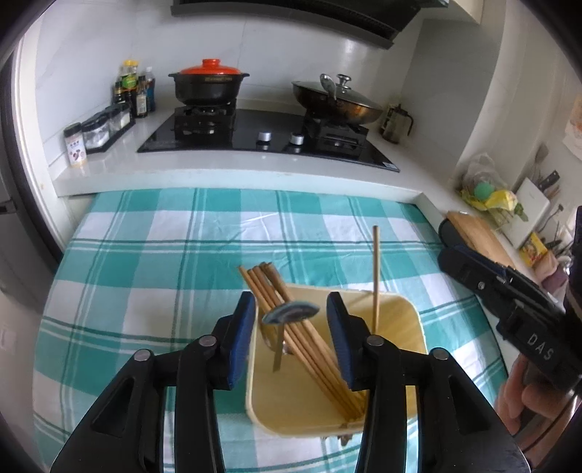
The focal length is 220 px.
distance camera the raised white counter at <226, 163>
Around 45.3 cm

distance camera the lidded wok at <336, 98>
Around 50.9 cm

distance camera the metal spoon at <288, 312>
Around 11.9 cm

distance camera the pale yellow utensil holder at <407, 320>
Around 19.8 cm

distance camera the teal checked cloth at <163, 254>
Around 32.9 cm

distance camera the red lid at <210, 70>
Around 46.1 cm

